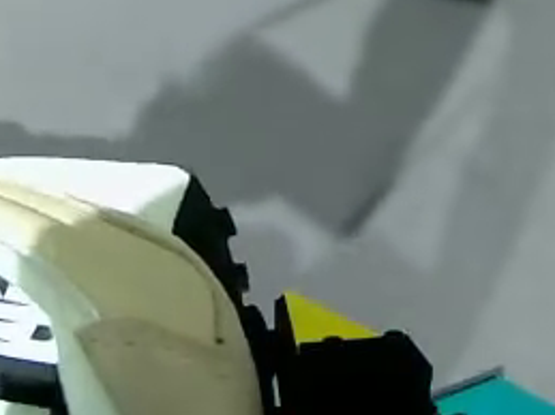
How far away does the point at (305, 43) sit from the point where this was shot in millimetres? 399 millimeters.
At what distance from the camera does the point at (35, 114) appear in millimetres? 355 millimeters.
Distance of the point at (1, 90) from camera < 200 millimeters? True or false? False.
camera to the point at (320, 39) distance pls
[millimetres] 401 millimeters.
i need the depth for the point at (448, 281)
[millimetres] 439 millimeters.
Along the viewing direction, how far away is the point at (416, 78) in millimetres? 422 millimeters.
